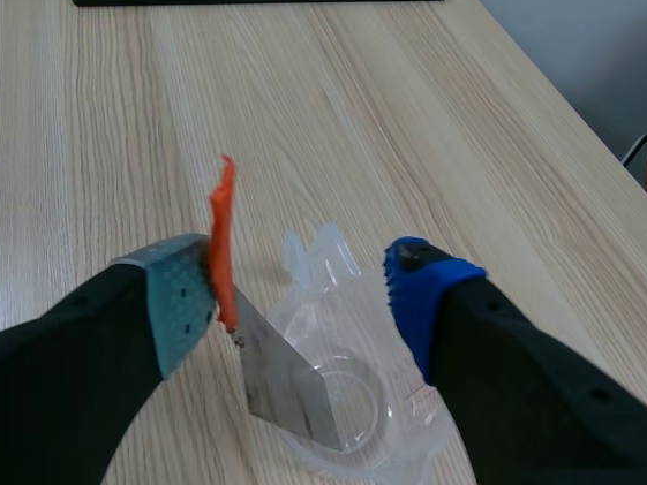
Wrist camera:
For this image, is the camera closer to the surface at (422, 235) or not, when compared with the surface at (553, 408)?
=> nope
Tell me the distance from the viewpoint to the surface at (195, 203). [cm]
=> 34.9 cm
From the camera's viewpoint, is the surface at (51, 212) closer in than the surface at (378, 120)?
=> yep
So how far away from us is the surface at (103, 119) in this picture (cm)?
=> 38.5 cm
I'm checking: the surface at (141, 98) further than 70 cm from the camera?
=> nope
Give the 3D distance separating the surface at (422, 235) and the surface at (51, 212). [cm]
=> 27.6 cm
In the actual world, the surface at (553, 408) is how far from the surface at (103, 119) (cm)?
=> 40.7 cm
